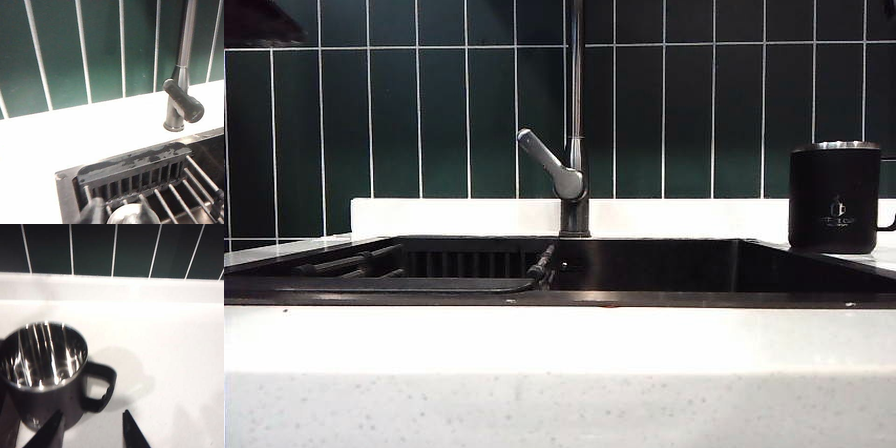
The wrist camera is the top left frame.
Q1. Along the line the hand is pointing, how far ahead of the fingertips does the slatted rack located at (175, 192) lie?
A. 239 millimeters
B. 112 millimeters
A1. A

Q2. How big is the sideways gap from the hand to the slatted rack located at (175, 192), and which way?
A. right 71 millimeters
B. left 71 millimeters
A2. A

